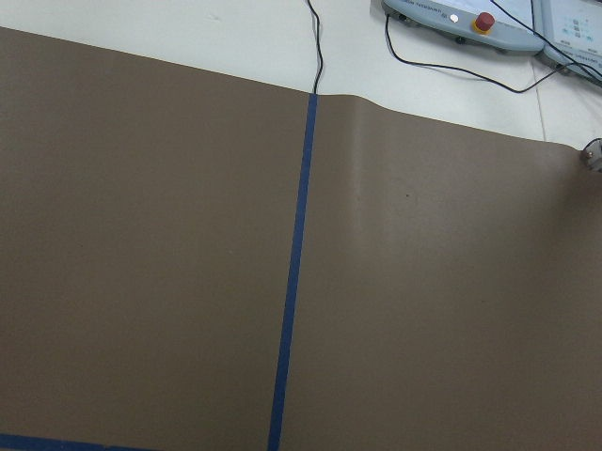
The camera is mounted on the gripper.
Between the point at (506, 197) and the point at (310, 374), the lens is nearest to the point at (310, 374).
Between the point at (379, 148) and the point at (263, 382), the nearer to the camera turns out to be the point at (263, 382).
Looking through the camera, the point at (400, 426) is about 398 mm away.
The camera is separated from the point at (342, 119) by 518 mm.
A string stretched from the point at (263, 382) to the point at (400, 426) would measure 131 mm.
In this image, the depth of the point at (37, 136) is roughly 438 mm.
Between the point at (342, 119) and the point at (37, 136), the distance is 326 mm.
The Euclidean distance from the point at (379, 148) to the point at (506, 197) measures 164 mm.
